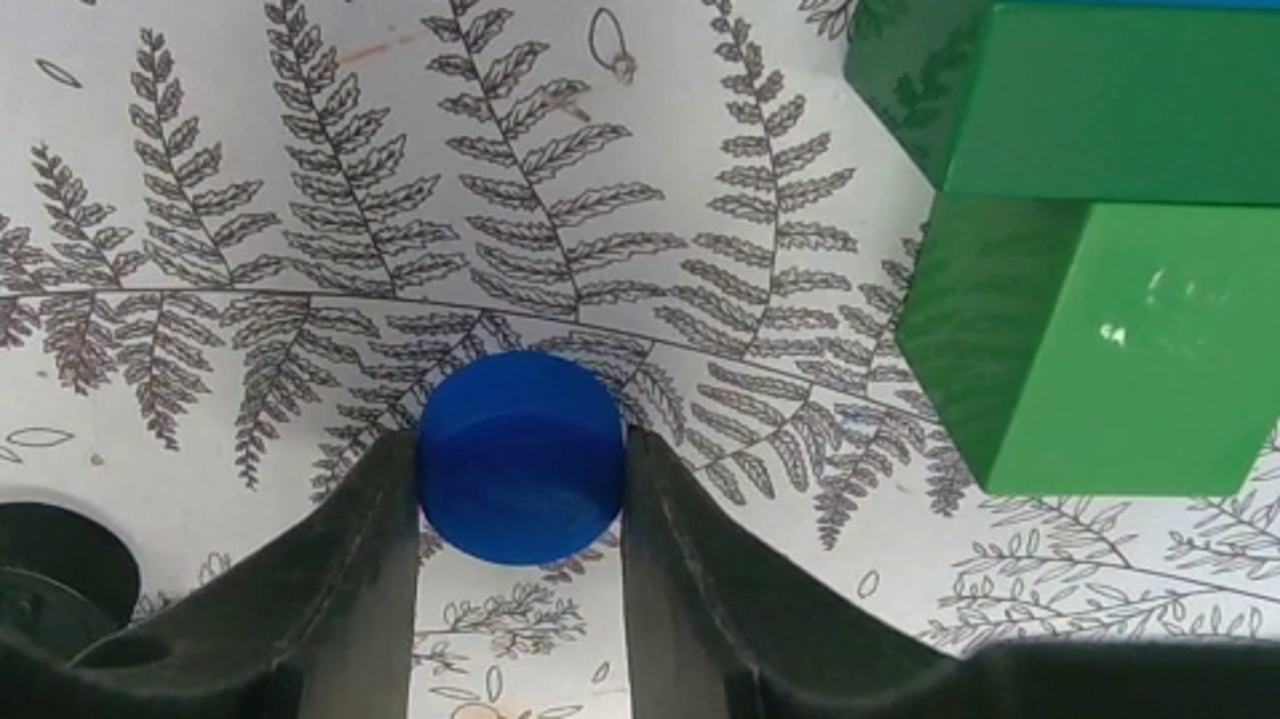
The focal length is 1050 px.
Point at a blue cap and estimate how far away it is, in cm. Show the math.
Location: (519, 442)
Endpoints: (521, 354), (521, 562)
Span in pixels = 562 - 354 = 208 px
Real span: about 3.0 cm
Distance = focal length * real span / span in pixels = 1050 * 3.0 / 208 = 15.1 cm
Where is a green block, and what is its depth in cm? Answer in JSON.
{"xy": [1102, 348], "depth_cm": 11.1}
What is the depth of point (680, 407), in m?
0.153
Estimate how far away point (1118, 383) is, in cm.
11.4
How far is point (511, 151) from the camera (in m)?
0.130
